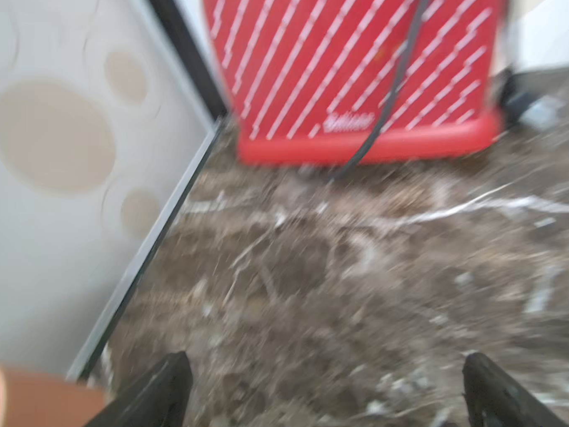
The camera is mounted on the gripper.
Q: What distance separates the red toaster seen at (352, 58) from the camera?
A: 224 mm
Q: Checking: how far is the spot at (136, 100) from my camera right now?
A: 388 mm
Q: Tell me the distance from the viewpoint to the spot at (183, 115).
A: 460 mm
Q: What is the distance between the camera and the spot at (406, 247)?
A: 223 mm
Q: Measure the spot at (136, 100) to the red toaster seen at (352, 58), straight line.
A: 292 mm
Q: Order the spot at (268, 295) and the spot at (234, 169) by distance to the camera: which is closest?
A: The spot at (268, 295)
